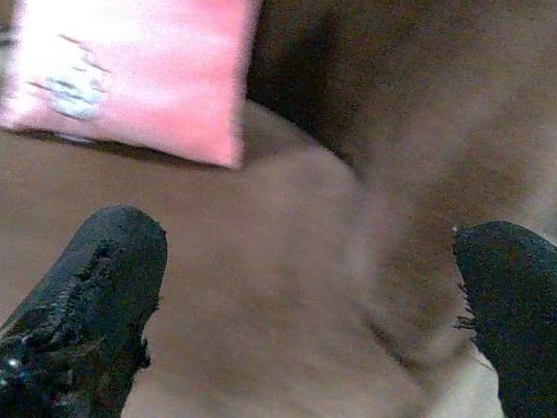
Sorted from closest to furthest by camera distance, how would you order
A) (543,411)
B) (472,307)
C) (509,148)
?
1. (543,411)
2. (472,307)
3. (509,148)

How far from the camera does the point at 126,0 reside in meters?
0.45

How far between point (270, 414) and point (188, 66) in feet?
1.16

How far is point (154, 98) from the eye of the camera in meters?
0.48

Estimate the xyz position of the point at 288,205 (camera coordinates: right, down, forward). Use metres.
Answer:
(0.011, -0.004, 0.531)

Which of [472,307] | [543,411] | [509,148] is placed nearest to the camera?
[543,411]

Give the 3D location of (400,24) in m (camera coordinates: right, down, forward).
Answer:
(0.151, -0.229, 0.546)

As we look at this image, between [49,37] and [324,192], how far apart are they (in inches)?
14.10

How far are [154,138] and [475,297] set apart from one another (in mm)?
464

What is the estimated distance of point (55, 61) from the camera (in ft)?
1.56

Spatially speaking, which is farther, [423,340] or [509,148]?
[423,340]

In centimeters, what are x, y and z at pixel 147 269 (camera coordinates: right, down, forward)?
(-2.6, 1.2, 8.8)

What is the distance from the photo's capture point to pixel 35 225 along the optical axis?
44.1 cm

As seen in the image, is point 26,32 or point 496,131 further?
point 26,32

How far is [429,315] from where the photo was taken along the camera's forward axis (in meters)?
0.36

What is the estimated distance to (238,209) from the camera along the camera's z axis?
1.657ft

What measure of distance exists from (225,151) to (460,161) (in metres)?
0.29

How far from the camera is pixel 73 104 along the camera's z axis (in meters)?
0.49

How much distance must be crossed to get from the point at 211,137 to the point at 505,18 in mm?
324

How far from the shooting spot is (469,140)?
33.8cm

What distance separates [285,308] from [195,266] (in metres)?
0.10

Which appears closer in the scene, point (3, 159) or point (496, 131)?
point (496, 131)

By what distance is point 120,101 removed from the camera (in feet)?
1.59
